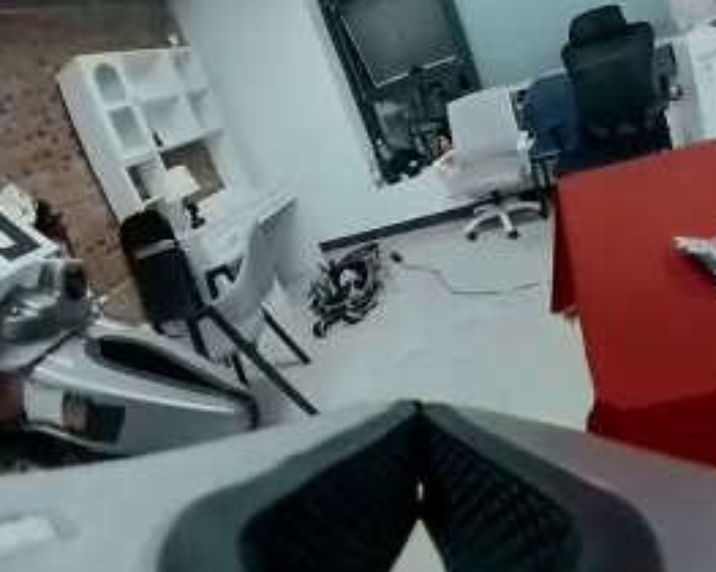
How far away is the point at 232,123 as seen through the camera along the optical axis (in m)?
3.031

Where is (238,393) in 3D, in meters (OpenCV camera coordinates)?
(-0.063, 0.058, 0.220)

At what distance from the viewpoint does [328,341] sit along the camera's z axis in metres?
2.199

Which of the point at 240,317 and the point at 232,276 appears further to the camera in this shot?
the point at 232,276

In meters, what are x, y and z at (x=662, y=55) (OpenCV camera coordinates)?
(2.197, -1.600, 2.159)

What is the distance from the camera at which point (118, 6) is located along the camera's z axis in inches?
92.40

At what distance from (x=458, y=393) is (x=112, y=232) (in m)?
2.148

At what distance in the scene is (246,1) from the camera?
2.548 meters

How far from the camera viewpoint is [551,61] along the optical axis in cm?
239.3

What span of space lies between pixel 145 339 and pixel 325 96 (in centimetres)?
287.6

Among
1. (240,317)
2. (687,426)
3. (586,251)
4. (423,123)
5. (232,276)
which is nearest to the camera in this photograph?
(687,426)

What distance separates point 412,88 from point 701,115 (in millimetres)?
2046

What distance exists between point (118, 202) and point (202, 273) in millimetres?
692

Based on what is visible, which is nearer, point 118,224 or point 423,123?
point 118,224

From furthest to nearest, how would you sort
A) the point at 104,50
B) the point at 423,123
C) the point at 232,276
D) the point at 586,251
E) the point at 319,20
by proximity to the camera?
the point at 423,123
the point at 319,20
the point at 104,50
the point at 232,276
the point at 586,251

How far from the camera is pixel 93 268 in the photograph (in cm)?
223.0

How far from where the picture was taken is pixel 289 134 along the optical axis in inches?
116.68

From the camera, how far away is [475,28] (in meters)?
2.454

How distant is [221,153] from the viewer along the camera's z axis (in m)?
2.990

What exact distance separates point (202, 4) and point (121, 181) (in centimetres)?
161.5

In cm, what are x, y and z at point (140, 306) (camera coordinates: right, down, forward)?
(-133.9, 15.7, 246.8)

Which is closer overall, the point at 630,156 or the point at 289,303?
the point at 630,156

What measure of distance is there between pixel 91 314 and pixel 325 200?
3.011m
